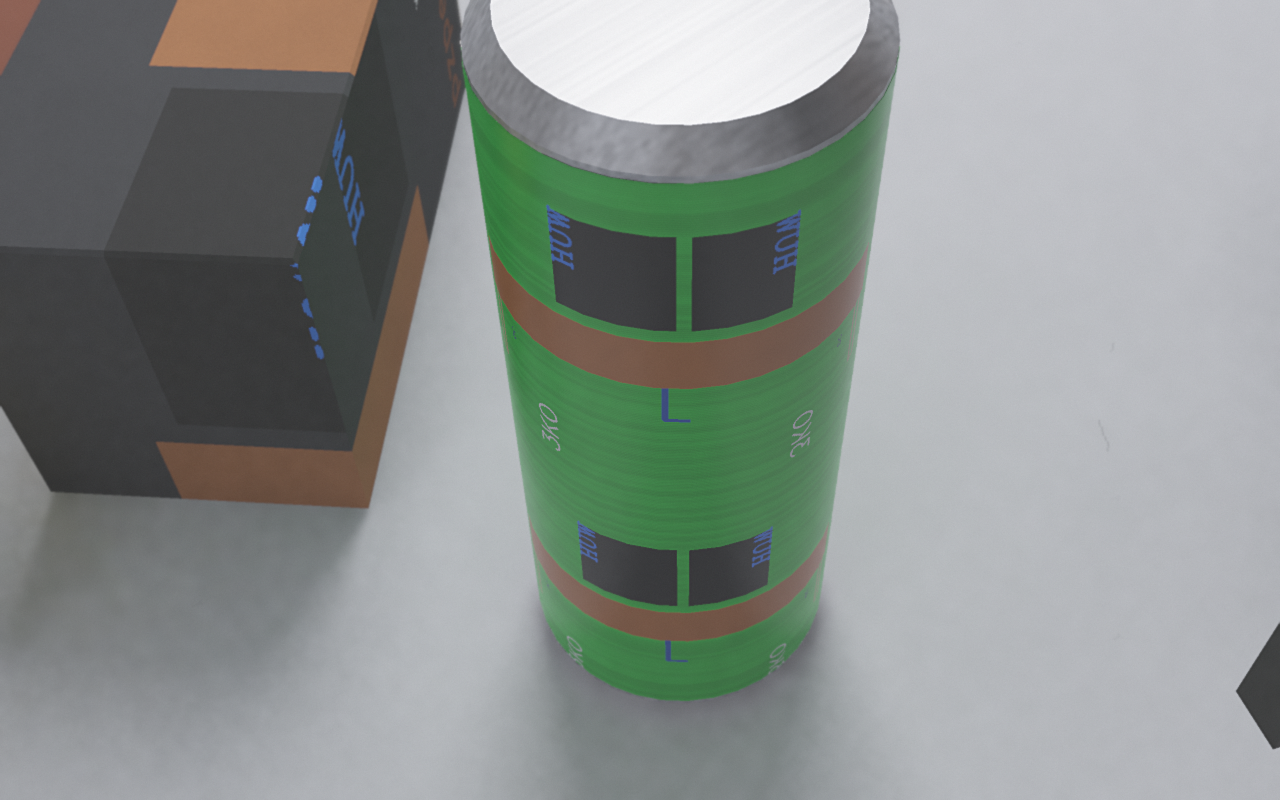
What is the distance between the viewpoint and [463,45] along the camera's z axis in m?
0.176

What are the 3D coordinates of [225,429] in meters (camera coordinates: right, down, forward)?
(-0.077, 0.005, 0.274)

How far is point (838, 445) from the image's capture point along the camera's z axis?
0.228 metres

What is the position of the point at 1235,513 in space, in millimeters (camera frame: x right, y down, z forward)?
(116, 22, 288)

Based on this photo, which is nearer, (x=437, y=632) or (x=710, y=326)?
(x=710, y=326)

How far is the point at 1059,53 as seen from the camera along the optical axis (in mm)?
375

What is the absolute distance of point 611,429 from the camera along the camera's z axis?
20.1 cm

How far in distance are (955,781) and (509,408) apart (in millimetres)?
117

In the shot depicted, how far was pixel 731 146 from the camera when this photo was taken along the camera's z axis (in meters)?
0.162

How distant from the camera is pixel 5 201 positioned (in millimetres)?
247

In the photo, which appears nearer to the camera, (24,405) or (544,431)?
(544,431)

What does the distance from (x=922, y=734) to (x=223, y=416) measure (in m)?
0.139

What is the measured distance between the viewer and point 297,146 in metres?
0.254

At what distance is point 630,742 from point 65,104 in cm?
15.1

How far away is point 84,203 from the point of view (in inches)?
9.68

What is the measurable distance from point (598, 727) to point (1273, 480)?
0.143 meters

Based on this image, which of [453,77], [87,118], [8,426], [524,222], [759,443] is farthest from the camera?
[453,77]

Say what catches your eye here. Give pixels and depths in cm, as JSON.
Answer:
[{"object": "can", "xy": [680, 309], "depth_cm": 17.9}]
